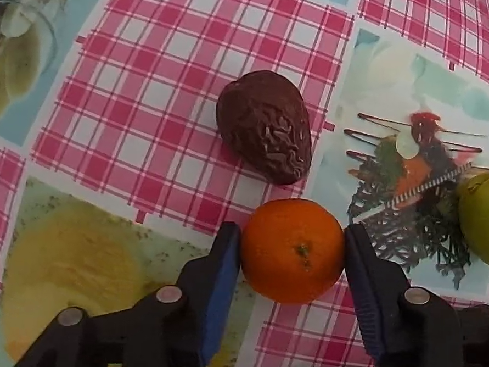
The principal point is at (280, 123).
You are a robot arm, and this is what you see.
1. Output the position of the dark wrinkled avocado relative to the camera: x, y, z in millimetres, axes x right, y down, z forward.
(-7, -5, 116)
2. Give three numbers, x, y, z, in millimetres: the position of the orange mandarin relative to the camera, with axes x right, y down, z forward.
(1, 35, 103)
